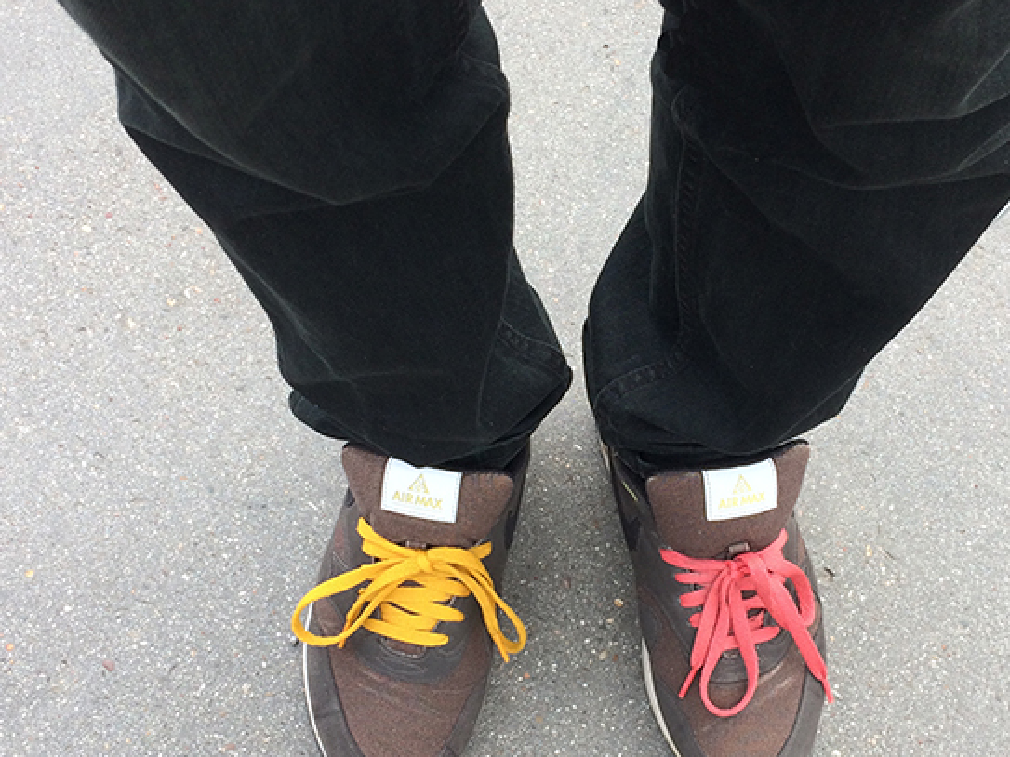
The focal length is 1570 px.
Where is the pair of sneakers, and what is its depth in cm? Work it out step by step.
Position in the image: (456, 620)
Edge pixels: (292, 624), (821, 620)
Size in the image = √((821 - 292)² + (624 - 620)²) = 529 px
Physical size ≈ 27.2 cm
Depth = focal length · physical size / size in the image = 1570 · 27.2 / 529 = 80.7 cm
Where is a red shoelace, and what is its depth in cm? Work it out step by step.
Position in the image: (746, 614)
Edge pixels: (676, 549), (826, 702)
Size in the image = √((826 - 676)² + (702 - 549)²) = 214 px
Physical size ≈ 11.0 cm
Depth = focal length · physical size / size in the image = 1570 · 11.0 / 214 = 80.7 cm
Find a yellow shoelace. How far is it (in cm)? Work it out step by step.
Position in the image: (413, 596)
Edge pixels: (307, 592), (512, 607)
Size in the image = √((512 - 307)² + (607 - 592)²) = 206 px
Physical size ≈ 10.5 cm
Depth = focal length · physical size / size in the image = 1570 · 10.5 / 206 = 80.0 cm
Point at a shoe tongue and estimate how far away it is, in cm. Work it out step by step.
Position in the image: (425, 501)
Edge pixels: (346, 478), (501, 516)
Size in the image = √((501 - 346)² + (516 - 478)²) = 160 px
Physical size ≈ 8.0 cm
Depth = focal length · physical size / size in the image = 1570 · 8.0 / 160 = 78.5 cm
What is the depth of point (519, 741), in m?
0.829
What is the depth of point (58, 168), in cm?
105.6
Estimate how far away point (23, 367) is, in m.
0.952
